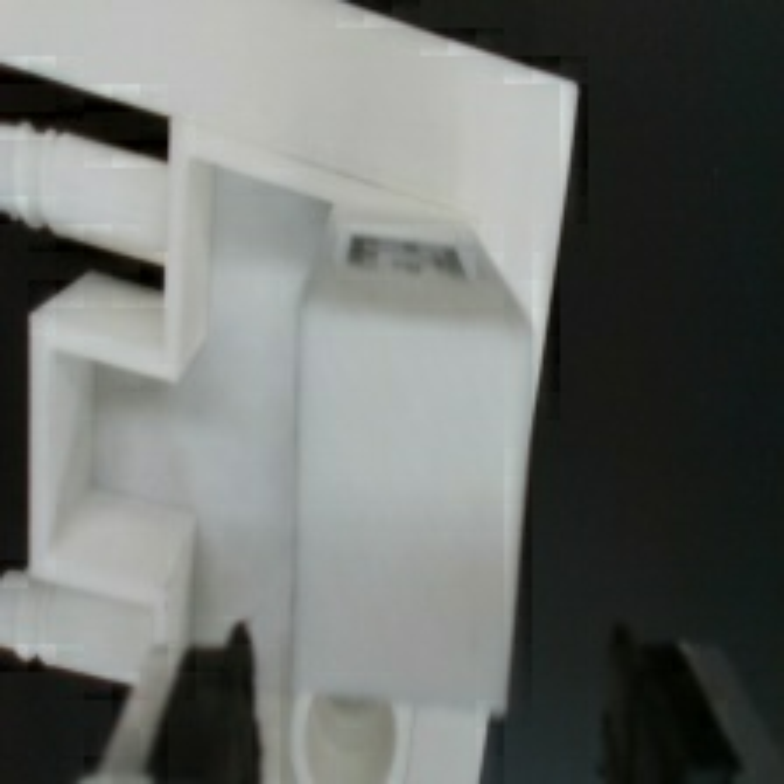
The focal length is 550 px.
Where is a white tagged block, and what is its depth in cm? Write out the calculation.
Pixel: (418, 365)
Opposite edges: (298, 462), (522, 469)
Span in pixels = sqrt((522 - 298)**2 + (469 - 462)**2) = 224 px
True span ~ 3.0 cm
Depth = focal length * true span / span in pixels = 550 * 3.0 / 224 = 7.4 cm
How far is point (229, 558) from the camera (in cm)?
17.5
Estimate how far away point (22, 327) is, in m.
0.160
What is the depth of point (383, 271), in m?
0.086
